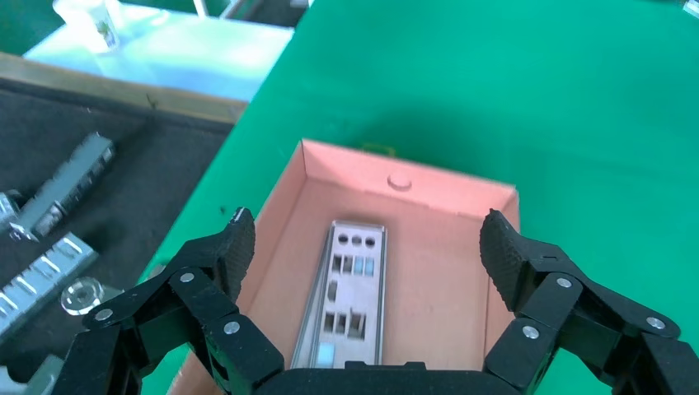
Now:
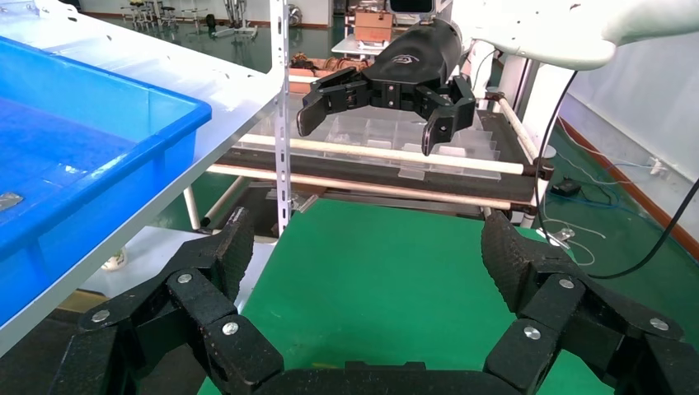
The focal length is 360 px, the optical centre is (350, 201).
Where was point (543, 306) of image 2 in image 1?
on the gripper
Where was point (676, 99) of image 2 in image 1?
out of view
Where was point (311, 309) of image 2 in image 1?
[357, 81]
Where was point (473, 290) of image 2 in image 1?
[585, 71]
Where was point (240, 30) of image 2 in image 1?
out of view
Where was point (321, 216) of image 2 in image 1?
out of view
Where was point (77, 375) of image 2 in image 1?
on the gripper
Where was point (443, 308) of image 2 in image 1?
[541, 90]
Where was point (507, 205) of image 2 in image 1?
out of view
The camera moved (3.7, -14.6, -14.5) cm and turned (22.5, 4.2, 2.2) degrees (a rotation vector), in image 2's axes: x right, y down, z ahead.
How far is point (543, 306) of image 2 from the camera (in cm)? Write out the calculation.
In image 1: it moves with the camera, so can't triangulate
Estimated depth ≈ 9.6 cm
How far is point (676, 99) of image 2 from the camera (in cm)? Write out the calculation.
In image 1: out of view, so can't triangulate
Estimated depth ≈ 227.7 cm
